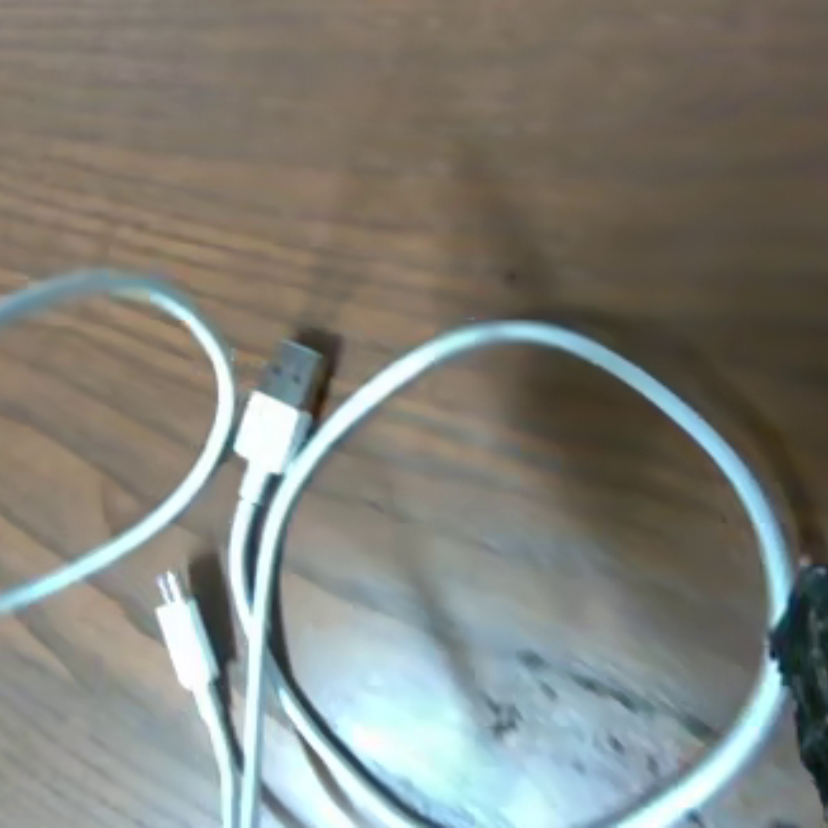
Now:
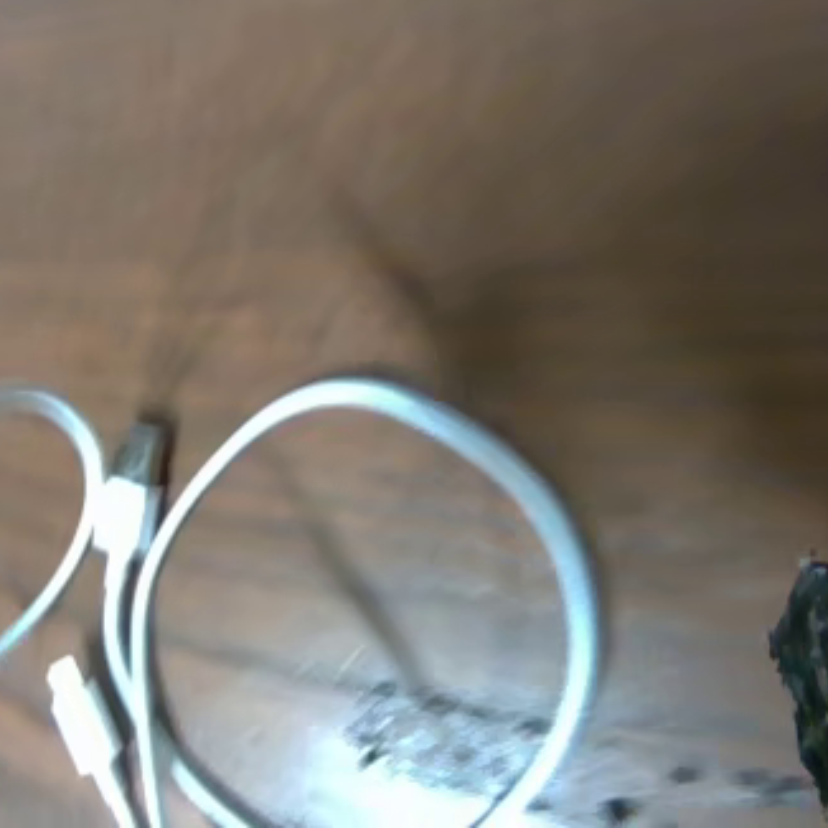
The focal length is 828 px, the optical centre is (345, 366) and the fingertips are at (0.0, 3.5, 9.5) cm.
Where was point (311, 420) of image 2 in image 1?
[478, 359]
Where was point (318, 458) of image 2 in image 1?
[487, 401]
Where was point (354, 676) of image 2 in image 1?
[497, 640]
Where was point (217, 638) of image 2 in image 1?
[347, 574]
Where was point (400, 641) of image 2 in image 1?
[553, 610]
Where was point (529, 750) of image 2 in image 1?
[687, 753]
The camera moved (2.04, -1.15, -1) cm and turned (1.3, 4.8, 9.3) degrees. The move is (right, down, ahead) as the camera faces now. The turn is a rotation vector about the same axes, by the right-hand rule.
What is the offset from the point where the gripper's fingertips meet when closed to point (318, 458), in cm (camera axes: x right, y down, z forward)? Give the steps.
In image 1: (487, 401)
Lens distortion: small
Without the rotation = (487, 401) rotated by (-1.3, -4.8, -9.3) degrees = (422, 402)
Shift in x = 422 - 318 = 104 px
Pixels from centre = 422 - 345 = 77 px
Depth = (focal length × move right - pixels from centre × move ahead) / shift = (828 × 2.04 - 77 × (-1)) / 104 = (1689.12 - (-77)) / 104 = 1766.12 / 104 = 17.0 cm
Right of the camera = (x - centre x) × depth / focal length = (318 - 345) × 17.0 / 828 = -0.6 cm
Down from the camera = (y - centre y) × depth / focal length = (458 - 366) × 17.0 / 828 = 1.9 cm
Offset = (right, down, depth) - fingertips = (-0.6, 1.9, 17.0) - (0.0, 3.5, 9.5) = (-0.6, -1.6, 7.5) cm
Would the fingertips close on that exact spot? no
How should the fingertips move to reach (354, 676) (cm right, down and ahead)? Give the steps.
In image 1: (497, 640)
Lens distortion: small
Without the rotation = (497, 640) rotated by (-1.3, -4.8, -9.3) degrees = (471, 634)
Shift in x = 471 - 354 = 117 px
Pixels from centre = 471 - 345 = 126 px
Depth = (focal length × move right - pixels from centre × move ahead) / shift = (828 × 2.04 - 126 × (-1)) / 117 = (1689.12 - (-126)) / 117 = 1815.12 / 117 = 15.5 cm
Right of the camera = (x - centre x) × depth / focal length = (354 - 345) × 15.5 / 828 = 0.2 cm
Down from the camera = (y - centre y) × depth / focal length = (676 - 366) × 15.5 / 828 = 5.8 cm
Offset = (right, down, depth) - fingertips = (0.2, 5.8, 15.5) - (0.0, 3.5, 9.5) = (0.2, 2.3, 6.0) cm
Would the fingertips close on that exact spot? no
